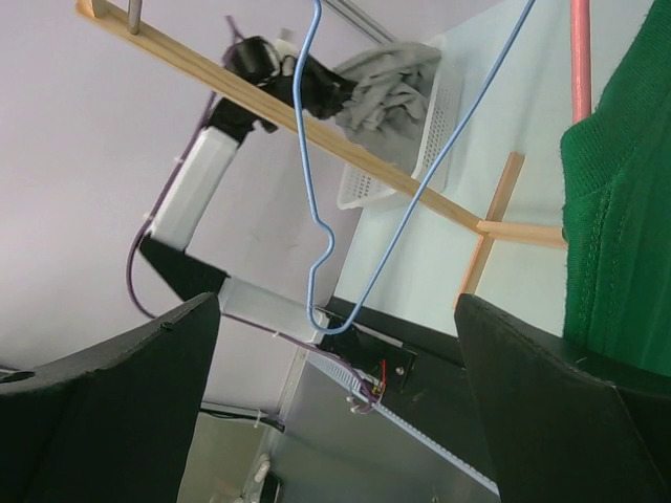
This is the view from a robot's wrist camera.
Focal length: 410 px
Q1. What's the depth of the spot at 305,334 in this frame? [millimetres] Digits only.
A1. 684

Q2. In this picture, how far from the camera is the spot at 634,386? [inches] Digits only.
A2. 2.6

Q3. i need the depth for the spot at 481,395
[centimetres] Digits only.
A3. 12.3

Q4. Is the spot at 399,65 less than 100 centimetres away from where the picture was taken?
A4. Yes

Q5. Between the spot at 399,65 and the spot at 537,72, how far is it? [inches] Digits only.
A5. 9.4

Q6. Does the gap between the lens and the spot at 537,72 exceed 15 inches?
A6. Yes

